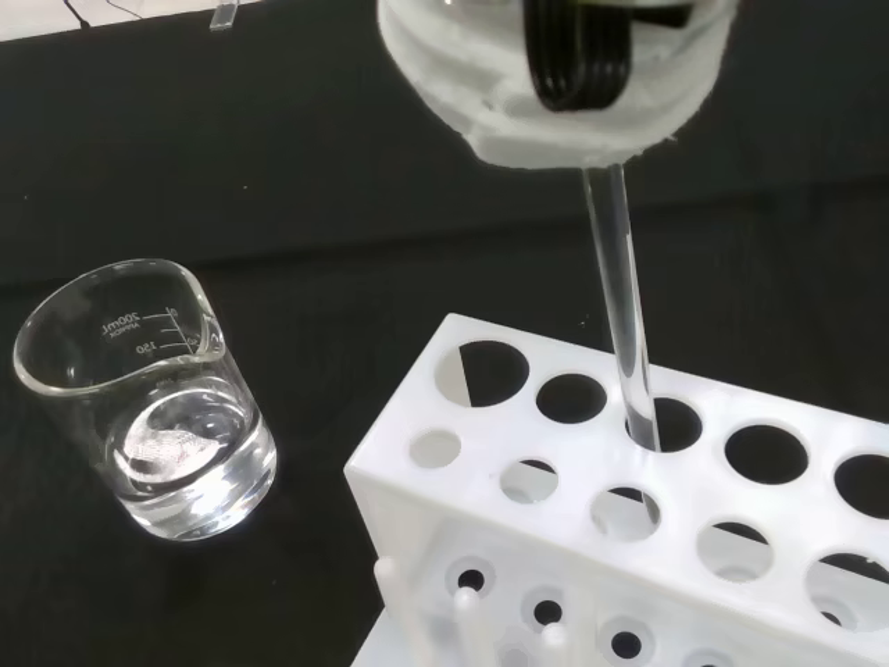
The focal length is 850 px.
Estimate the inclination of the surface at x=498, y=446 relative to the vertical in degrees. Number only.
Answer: 88
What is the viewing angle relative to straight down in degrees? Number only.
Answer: 45
